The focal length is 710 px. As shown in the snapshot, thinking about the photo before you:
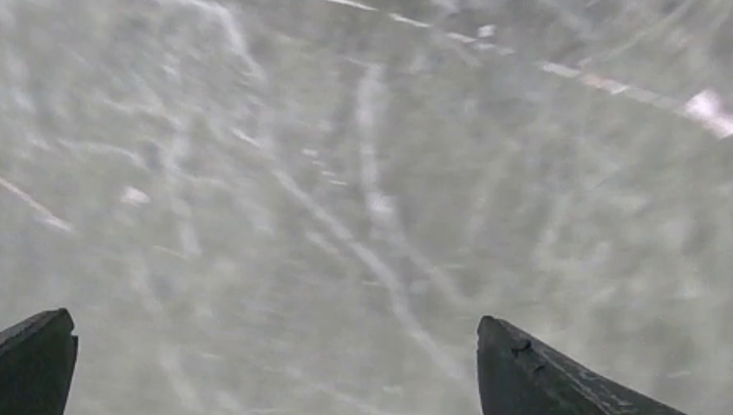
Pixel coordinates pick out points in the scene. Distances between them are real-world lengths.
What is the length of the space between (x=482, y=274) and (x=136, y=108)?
28.4 centimetres

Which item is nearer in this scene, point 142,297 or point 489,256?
point 489,256

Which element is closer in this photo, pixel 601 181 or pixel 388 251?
pixel 601 181

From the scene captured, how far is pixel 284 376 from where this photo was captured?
1.352 ft

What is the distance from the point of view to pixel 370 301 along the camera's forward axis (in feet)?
1.338

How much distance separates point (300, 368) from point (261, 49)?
21.9 centimetres

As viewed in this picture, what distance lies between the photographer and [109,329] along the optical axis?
0.464 meters

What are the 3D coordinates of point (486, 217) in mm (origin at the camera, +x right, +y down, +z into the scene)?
(65, 6, 399)

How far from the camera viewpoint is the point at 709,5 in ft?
1.285

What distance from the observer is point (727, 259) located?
354mm

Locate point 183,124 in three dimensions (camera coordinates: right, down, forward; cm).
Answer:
(-13.0, -5.8, 49.1)

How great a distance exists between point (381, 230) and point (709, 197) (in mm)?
170

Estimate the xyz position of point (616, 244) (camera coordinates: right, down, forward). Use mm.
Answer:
(127, 20, 372)

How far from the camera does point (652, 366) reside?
35.0cm

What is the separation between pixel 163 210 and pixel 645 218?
0.300 meters

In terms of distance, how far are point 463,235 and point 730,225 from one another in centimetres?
13.0

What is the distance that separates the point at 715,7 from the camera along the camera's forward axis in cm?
39.0

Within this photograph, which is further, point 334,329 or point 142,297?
point 142,297

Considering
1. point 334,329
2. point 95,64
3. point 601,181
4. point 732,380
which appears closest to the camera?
point 732,380

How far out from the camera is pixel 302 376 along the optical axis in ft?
1.340

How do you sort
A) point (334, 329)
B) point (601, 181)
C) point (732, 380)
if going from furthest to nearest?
point (334, 329) > point (601, 181) > point (732, 380)

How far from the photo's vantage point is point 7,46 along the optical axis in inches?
22.82

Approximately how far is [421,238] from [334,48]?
14.4 centimetres
